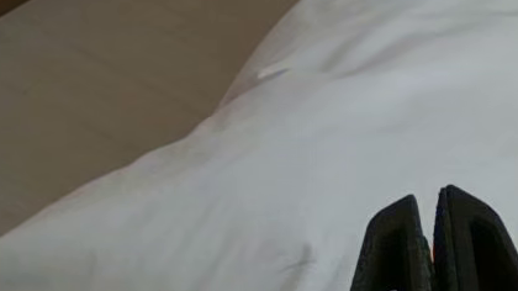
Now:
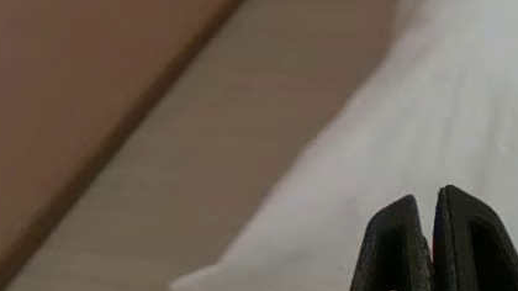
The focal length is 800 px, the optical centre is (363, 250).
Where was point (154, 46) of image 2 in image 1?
out of view
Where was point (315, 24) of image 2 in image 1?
out of view
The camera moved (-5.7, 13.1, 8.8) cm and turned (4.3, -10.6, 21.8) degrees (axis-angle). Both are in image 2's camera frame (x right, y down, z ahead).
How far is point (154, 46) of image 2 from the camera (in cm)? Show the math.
In image 1: out of view, so can't triangulate
Estimated depth ~ 166.7 cm
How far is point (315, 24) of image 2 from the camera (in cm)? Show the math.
In image 1: out of view, so can't triangulate
Estimated depth ~ 191.4 cm
